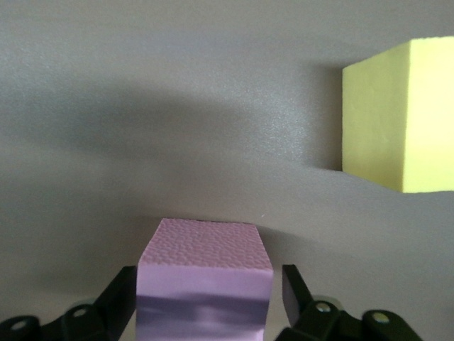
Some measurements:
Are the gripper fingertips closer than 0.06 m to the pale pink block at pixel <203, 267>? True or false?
True.
